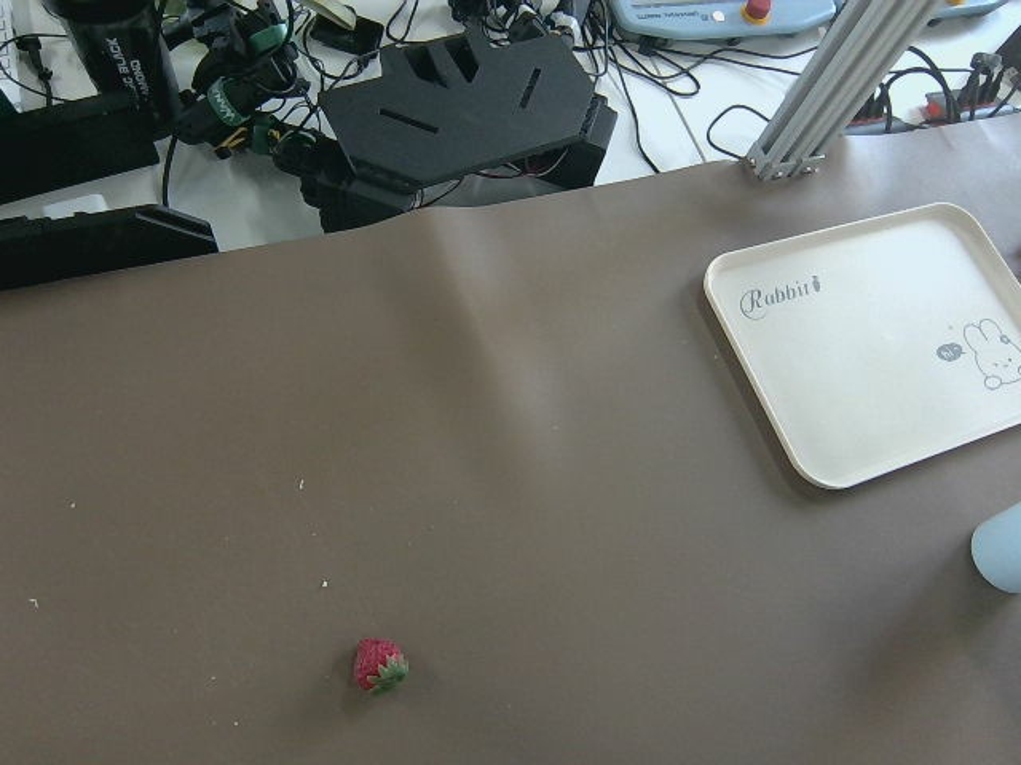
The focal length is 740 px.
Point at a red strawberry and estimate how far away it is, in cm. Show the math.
Location: (380, 665)
Endpoints: (354, 666), (407, 666)
Size in the image = 407 - 354 = 53 px
Physical size ~ 3.3 cm
Depth = focal length * physical size / size in the image = 740 * 3.3 / 53 = 46.1 cm
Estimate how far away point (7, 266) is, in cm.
53.1
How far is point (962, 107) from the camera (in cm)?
86.3
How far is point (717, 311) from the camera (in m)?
0.626
